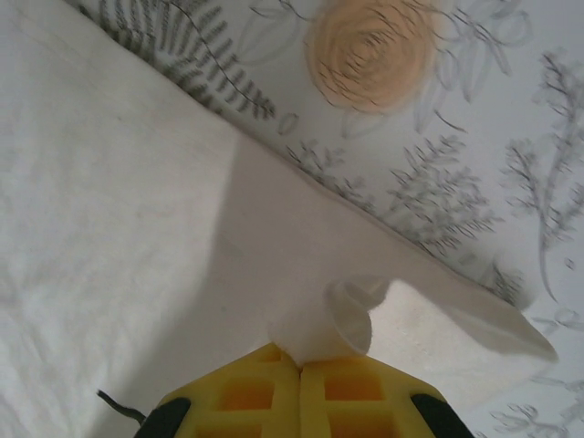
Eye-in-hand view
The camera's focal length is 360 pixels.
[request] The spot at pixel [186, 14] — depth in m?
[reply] 0.121 m
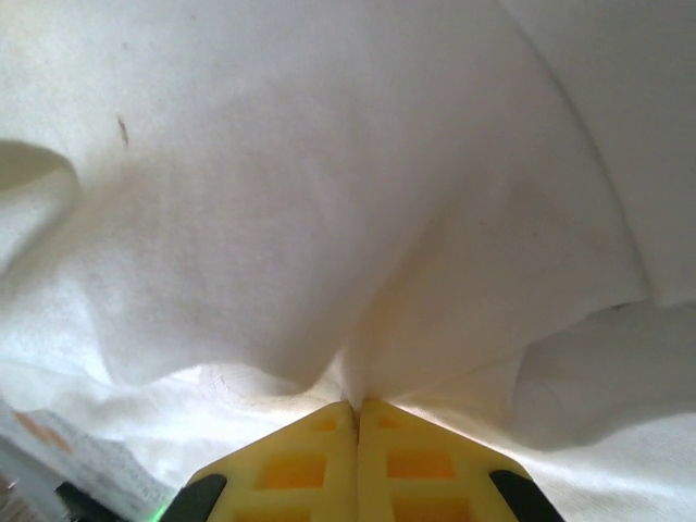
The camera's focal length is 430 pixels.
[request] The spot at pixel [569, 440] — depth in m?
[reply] 0.079 m
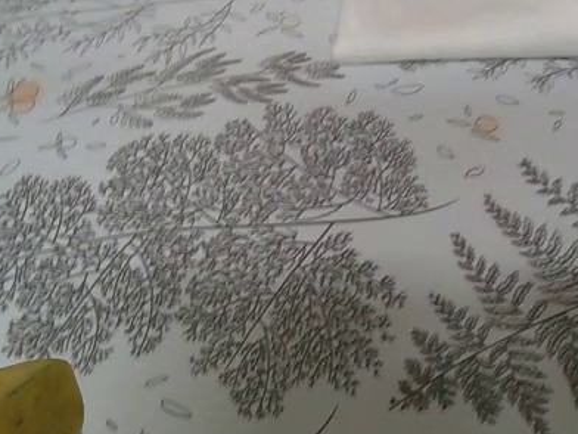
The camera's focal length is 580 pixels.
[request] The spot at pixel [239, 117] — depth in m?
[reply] 0.209 m
